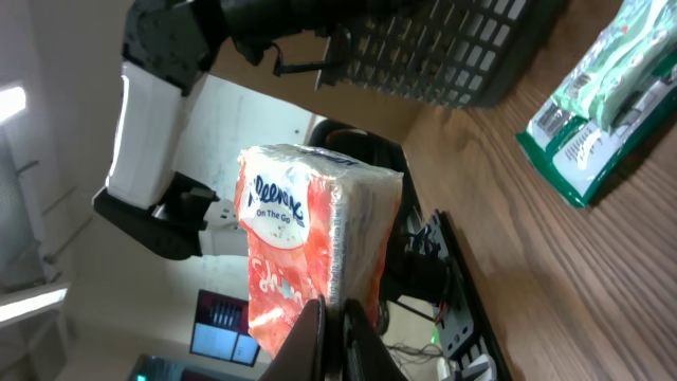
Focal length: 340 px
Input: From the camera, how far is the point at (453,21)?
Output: 46 cm from the camera.
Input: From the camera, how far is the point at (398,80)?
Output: 51 cm from the camera.
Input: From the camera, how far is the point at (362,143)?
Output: 164 cm from the camera.
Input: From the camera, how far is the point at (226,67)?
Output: 83 cm from the camera.
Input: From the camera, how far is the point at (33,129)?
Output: 252 cm from the camera.
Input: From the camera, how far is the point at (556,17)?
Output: 45 cm from the camera.
